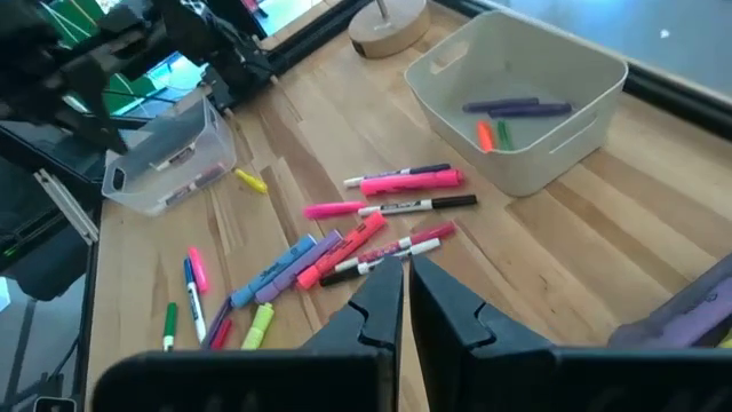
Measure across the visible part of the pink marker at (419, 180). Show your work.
Physical size ≈ 12.3 cm
Edge pixels: (360, 187), (464, 176)
Apparent size = √((464 - 360)² + (187 - 176)²) = 105 px
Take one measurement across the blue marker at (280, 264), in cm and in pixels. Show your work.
Physical size ≈ 12.2 cm
Edge pixels: (232, 304), (314, 238)
Apparent size = √((314 - 232)² + (304 - 238)²) = 105 px
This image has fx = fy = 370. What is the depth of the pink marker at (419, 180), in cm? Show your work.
Depth = focal length · physical size / apparent size = 370 · 12.3 / 105 = 43.3 cm
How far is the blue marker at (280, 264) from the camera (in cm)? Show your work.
Depth = focal length · physical size / apparent size = 370 · 12.2 / 105 = 43.0 cm
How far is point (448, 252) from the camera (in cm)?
37.4
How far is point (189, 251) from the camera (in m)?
0.524
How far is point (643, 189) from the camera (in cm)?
33.3
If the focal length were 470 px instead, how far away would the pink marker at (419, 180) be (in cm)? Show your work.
Depth = focal length · physical size / apparent size = 470 · 12.3 / 105 = 55.1 cm
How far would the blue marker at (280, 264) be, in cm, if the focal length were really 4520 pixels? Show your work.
Depth = focal length · physical size / apparent size = 4520 · 12.2 / 105 = 525.2 cm
